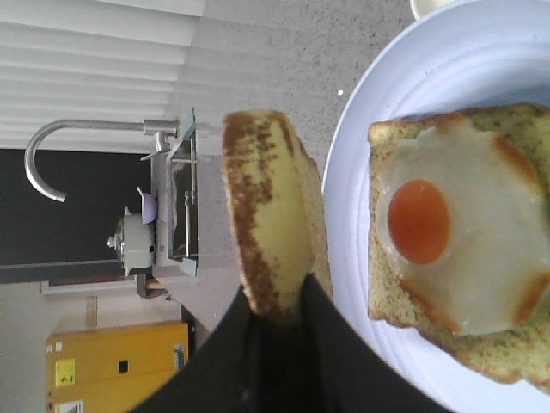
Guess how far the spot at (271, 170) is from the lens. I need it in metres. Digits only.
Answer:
0.09
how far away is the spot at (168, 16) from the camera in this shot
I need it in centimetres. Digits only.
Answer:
89
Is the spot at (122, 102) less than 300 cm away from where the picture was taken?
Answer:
Yes
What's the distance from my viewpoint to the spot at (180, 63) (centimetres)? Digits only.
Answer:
112
